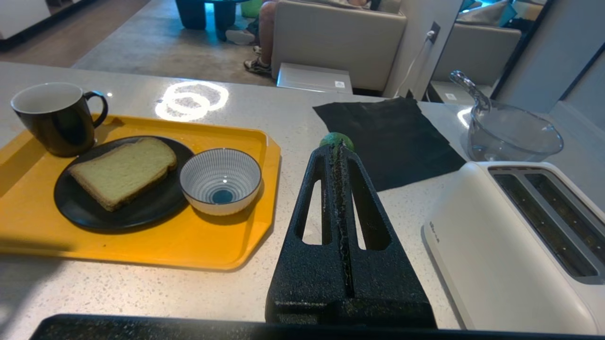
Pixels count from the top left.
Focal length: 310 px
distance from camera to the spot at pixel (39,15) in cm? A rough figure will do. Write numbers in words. Two hundred fifty centimetres
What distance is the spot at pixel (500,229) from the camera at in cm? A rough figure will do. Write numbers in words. Thirty-one centimetres
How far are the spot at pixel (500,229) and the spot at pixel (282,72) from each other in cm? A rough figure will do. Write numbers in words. One hundred eighty-five centimetres
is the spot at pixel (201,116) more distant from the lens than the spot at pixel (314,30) Nope
